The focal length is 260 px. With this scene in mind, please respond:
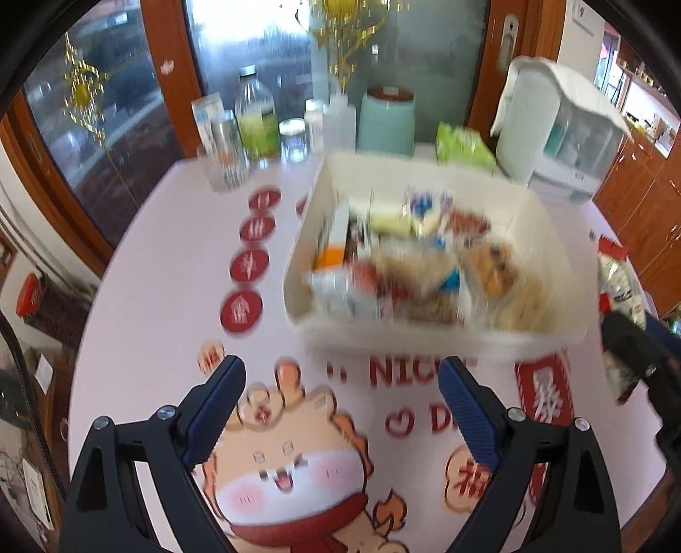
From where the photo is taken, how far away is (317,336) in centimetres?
23.5

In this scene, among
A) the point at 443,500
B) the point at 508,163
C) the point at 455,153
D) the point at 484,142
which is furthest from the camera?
the point at 484,142

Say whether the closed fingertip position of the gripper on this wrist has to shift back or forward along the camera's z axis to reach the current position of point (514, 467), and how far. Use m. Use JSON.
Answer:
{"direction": "back", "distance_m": 0.086}

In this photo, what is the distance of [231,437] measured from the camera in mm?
220

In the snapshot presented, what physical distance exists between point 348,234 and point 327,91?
352 millimetres

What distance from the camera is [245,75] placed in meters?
0.31

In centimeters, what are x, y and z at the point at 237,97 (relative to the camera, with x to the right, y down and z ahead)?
(-18.1, -34.0, 34.9)

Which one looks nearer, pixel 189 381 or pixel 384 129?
pixel 189 381

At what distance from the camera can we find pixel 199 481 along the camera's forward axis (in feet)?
0.62

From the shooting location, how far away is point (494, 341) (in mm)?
194

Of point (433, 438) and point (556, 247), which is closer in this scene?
point (433, 438)

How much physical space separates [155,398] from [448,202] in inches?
17.52

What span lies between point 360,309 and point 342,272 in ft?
0.12

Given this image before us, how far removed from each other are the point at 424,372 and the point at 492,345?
7.9 cm

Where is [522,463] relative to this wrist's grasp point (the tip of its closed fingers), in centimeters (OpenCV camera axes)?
(4.9, 1.2, -8.6)

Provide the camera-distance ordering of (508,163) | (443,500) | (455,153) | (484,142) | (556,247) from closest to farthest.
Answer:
(443,500) < (556,247) < (455,153) < (508,163) < (484,142)

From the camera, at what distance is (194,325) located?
285 millimetres

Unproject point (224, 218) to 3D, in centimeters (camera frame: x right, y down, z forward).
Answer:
(-18.4, -11.3, 38.2)

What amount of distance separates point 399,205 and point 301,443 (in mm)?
339

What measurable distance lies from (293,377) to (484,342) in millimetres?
187

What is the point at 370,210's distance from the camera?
1.230ft

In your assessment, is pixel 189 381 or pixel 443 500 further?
pixel 189 381

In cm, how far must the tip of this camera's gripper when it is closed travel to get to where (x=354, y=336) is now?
9.1

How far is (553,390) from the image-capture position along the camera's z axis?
226 millimetres

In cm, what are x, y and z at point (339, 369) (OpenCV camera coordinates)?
(0.1, 8.3, 25.9)

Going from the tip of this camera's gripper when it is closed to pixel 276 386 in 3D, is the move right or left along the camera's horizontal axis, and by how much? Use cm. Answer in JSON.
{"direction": "left", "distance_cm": 6.4}

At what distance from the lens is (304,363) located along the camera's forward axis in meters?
0.26
